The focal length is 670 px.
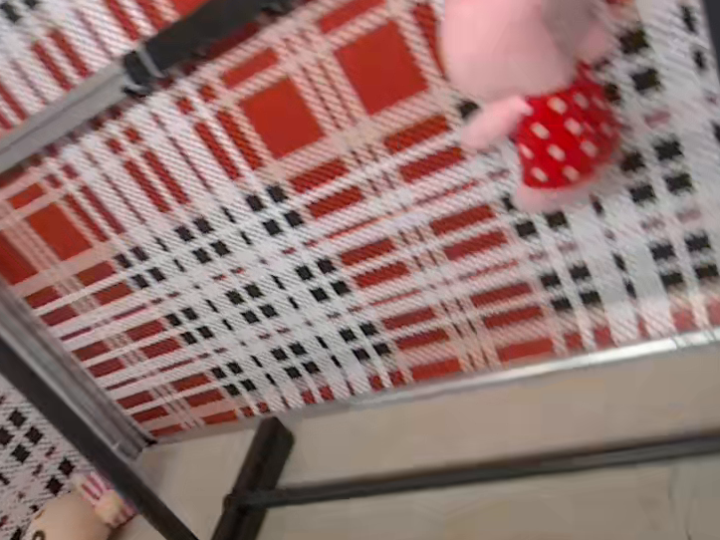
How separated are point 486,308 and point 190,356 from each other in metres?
0.424

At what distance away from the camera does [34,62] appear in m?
0.684

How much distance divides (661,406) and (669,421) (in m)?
0.019

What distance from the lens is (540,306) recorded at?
2.434 feet

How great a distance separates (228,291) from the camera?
32.99 inches

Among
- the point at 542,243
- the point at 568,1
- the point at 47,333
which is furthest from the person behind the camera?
the point at 47,333

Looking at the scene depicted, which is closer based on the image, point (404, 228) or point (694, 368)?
point (694, 368)

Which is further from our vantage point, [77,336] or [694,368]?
[77,336]

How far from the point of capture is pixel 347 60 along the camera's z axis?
0.610 metres

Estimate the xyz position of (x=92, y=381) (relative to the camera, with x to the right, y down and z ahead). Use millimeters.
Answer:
(-418, 161, 1011)

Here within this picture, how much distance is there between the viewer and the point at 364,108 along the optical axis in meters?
0.638

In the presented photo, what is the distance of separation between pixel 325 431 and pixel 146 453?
344 mm

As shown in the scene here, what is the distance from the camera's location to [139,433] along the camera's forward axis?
3.494ft

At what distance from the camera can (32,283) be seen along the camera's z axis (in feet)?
2.961

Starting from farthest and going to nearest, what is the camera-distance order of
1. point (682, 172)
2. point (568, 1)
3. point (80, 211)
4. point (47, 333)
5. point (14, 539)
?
point (47, 333), point (14, 539), point (80, 211), point (682, 172), point (568, 1)

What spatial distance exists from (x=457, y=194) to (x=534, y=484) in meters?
0.267

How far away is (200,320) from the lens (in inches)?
34.68

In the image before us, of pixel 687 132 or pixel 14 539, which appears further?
pixel 14 539

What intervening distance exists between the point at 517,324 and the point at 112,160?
1.605 feet

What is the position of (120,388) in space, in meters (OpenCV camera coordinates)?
(-0.372, 0.170, 1.006)

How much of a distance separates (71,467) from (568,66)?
0.858 meters

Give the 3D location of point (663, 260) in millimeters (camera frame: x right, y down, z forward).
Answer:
(294, -7, 670)

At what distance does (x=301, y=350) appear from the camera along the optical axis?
87.6cm
